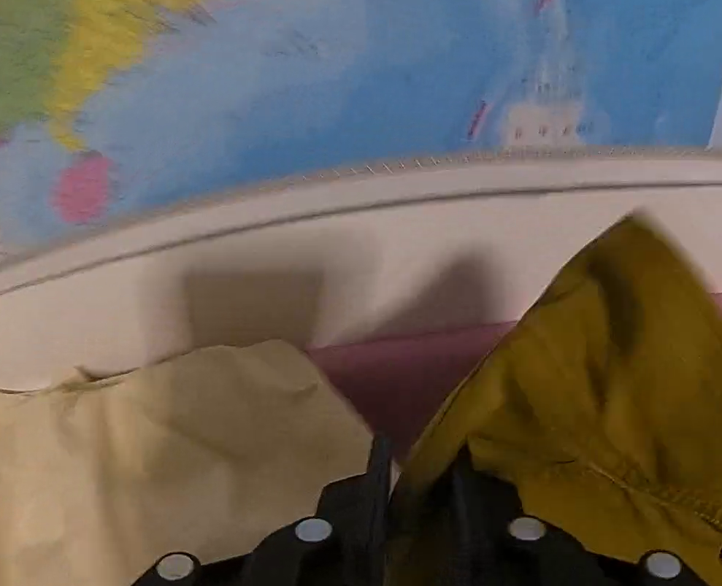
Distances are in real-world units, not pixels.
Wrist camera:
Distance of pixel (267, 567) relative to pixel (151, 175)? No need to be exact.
That's roughly 16 cm.

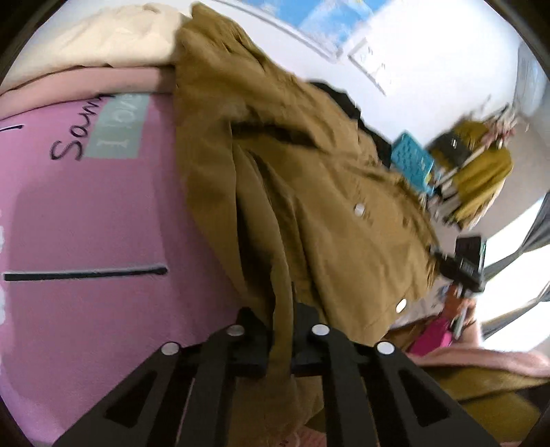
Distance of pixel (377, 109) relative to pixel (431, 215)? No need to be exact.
That's roughly 88 cm.

